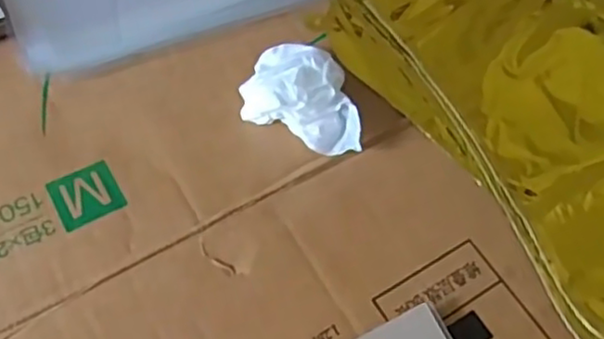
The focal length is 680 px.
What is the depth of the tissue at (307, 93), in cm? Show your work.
Endpoints: (240, 116), (360, 116)
Actual size ≈ 7.0 cm
Apparent size = 360 - 240 = 120 px
Depth = focal length × actual size / apparent size = 680 × 7.0 / 120 = 39.7 cm
